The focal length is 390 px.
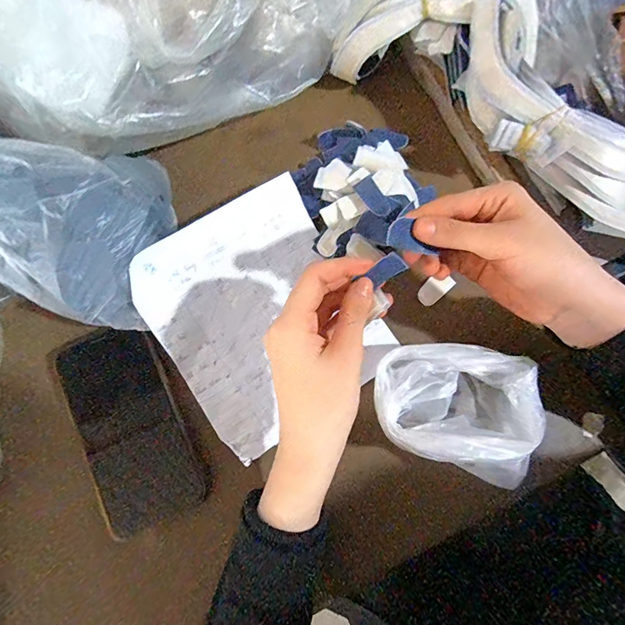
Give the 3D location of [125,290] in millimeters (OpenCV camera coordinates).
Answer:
(-149, -18, 313)

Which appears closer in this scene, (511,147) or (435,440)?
(435,440)

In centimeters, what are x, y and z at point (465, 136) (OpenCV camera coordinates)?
(14.6, -16.8, 37.3)

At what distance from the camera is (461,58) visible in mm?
334

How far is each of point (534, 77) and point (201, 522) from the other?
18.29 inches

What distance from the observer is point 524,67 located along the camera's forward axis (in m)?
0.32

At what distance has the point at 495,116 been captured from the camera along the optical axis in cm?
32.8

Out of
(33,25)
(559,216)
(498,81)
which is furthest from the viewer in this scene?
(559,216)

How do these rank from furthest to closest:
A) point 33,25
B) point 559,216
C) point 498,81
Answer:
point 559,216 > point 498,81 > point 33,25

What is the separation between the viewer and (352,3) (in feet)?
1.13

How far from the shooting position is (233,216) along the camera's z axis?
0.34m

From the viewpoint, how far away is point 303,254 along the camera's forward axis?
36.0 centimetres

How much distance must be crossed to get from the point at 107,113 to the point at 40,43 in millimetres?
50

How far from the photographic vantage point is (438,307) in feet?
1.16

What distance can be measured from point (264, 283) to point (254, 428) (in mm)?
126

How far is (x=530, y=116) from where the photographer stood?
320 mm

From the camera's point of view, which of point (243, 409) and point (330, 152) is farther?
point (330, 152)

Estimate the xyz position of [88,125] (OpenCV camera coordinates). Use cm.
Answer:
(-16.3, -13.5, 28.4)

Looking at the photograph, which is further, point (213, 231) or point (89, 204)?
point (213, 231)

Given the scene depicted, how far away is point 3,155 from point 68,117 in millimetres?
51

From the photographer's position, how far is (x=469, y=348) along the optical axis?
31.4cm

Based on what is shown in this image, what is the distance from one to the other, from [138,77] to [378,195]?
0.20m

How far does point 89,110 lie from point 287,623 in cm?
41.7
